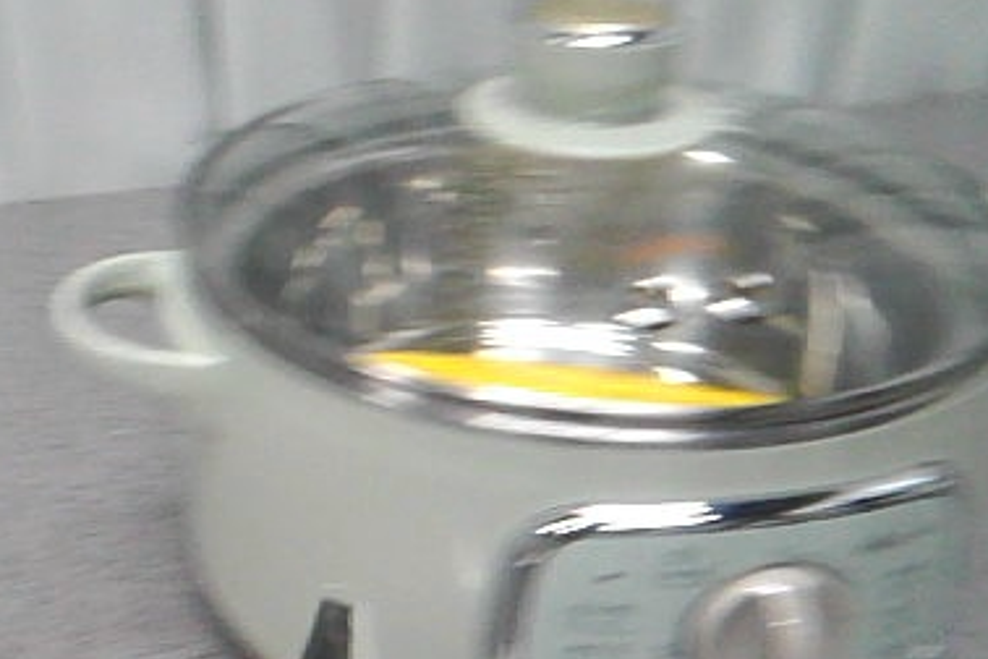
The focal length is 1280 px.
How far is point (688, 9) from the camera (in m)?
0.781
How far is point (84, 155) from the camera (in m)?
0.728
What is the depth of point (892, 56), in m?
0.843
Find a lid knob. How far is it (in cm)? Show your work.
Position in the image: (594, 61)
Edge pixels: (521, 47), (674, 66)
Size in pixels = √((674 - 521)² + (66 - 47)²) = 154 px
Real size ≈ 4.0 cm
Depth = focal length · real size / size in pixels = 1280 · 4.0 / 154 = 33.2 cm
